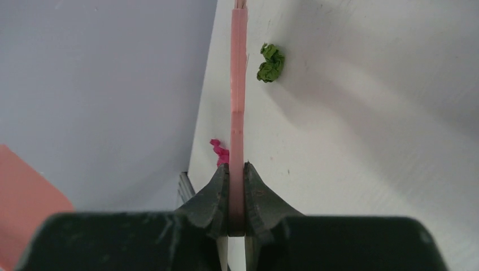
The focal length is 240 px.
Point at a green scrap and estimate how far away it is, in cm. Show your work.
Location: (271, 67)
Edges: (268, 82), (274, 45)
Apparent span = √((274 - 268)² + (82 - 45)²) = 37 px
Real span ≈ 4.3 cm
Depth = focal length × real span / apparent span = 240 × 4.3 / 37 = 27.9 cm
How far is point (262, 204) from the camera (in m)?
0.081
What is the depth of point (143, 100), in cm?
52.2
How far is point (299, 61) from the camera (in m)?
0.269
